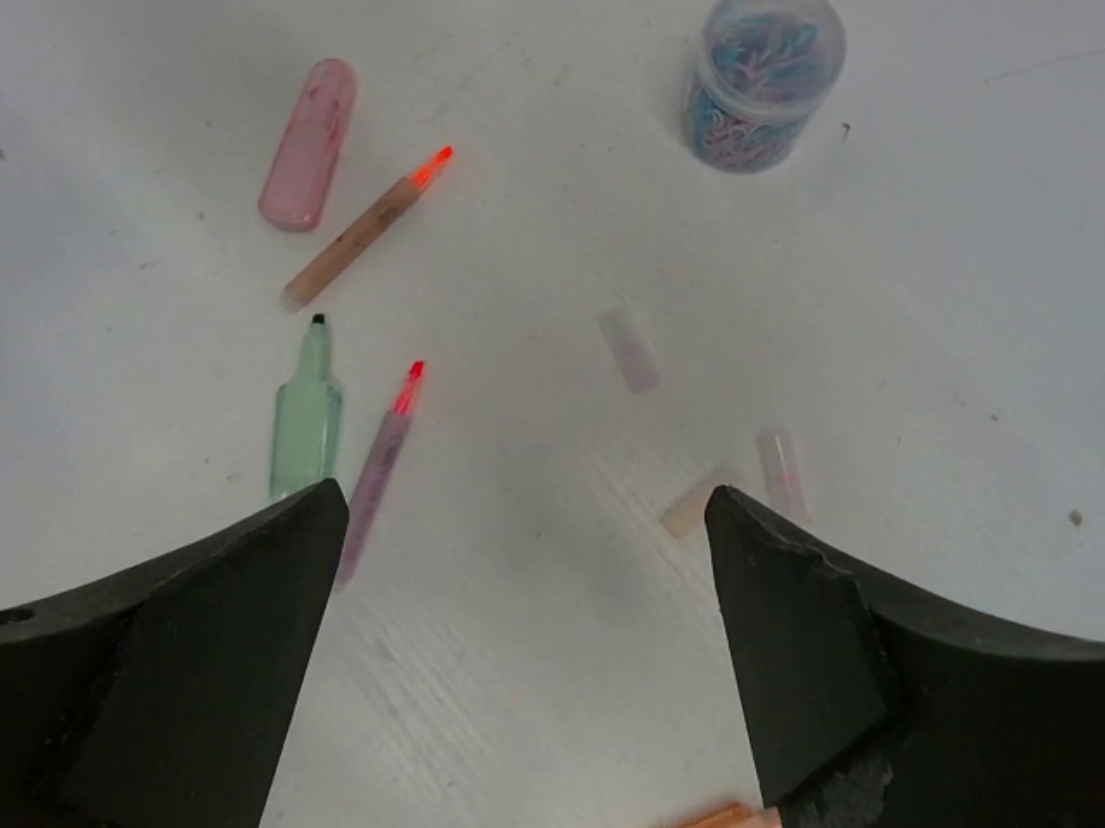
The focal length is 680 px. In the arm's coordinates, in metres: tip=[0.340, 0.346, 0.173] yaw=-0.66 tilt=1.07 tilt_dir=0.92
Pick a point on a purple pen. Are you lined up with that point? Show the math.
Purple pen: at (366, 499)
Spot straight below the gripper: (542, 525)
Error right in the image ~ -0.076 m
Error up in the image ~ 0.010 m
Image right, in the arm's axes = (cos(yaw), sin(yaw)) = (cos(-0.66), sin(-0.66)) = (0.790, -0.613)
Image up, in the arm's axes = (-sin(yaw), cos(yaw)) = (0.613, 0.790)
Move = error right * image right + error up * image up = -0.076 * (0.790, -0.613) + 0.010 * (0.613, 0.790) = (-0.054, 0.054) m
New position = tip + move = (0.340, 0.346) + (-0.054, 0.054) = (0.286, 0.400) m
Length of the move = sqrt((-0.054)**2 + 0.054**2) = 0.076 m
Lined up (within 0.02 m)? 0.076 >= 0.02, so no
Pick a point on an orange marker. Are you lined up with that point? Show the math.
Orange marker: at (342, 250)
Spot straight below the gripper: (542, 525)
Error right in the image ~ -0.092 m
Error up in the image ~ 0.122 m
Image right, in the arm's axes = (cos(yaw), sin(yaw)) = (cos(-0.66), sin(-0.66)) = (0.790, -0.613)
Image up, in the arm's axes = (-sin(yaw), cos(yaw)) = (0.613, 0.790)
Move = error right * image right + error up * image up = -0.092 * (0.790, -0.613) + 0.122 * (0.613, 0.790) = (0.002, 0.153) m
New position = tip + move = (0.340, 0.346) + (0.002, 0.153) = (0.342, 0.499) m
Length of the move = sqrt(0.002**2 + 0.153**2) = 0.153 m
Lined up (within 0.02 m)? 0.153 >= 0.02, so no
